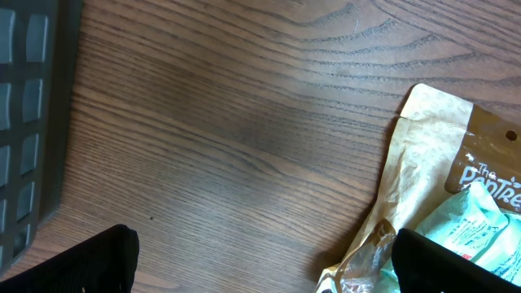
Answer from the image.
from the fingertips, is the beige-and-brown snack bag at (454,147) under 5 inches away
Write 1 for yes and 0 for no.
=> 0
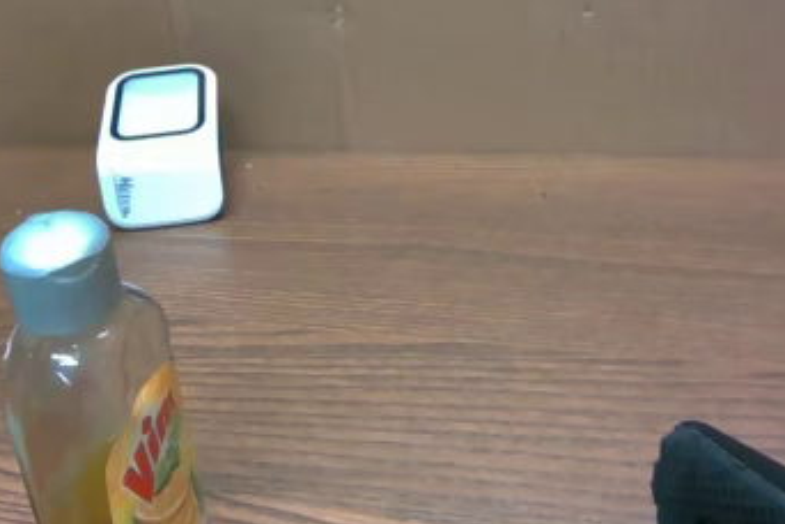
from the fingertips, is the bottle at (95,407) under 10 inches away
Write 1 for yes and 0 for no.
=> 1
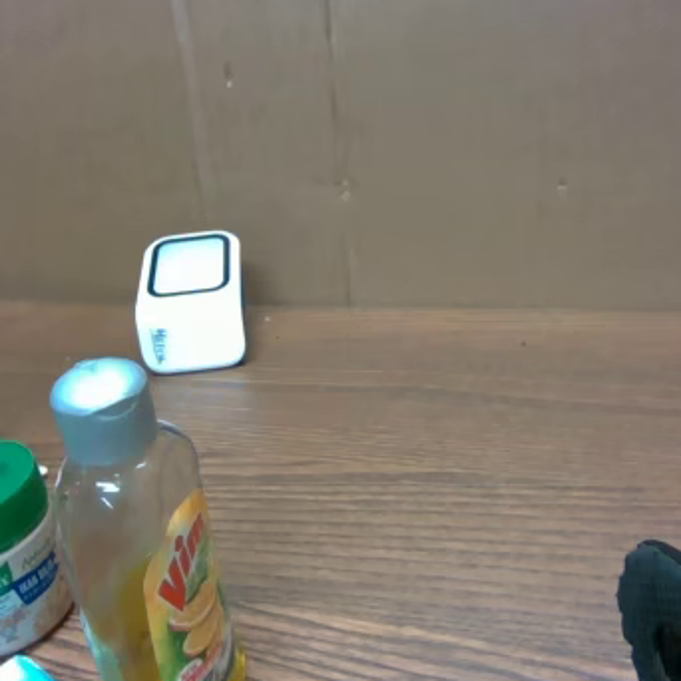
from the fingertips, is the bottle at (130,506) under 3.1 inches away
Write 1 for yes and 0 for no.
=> 0
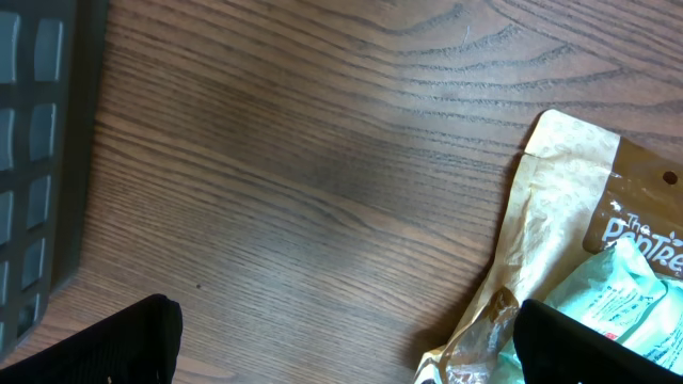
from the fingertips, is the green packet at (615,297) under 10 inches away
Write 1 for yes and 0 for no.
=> 1
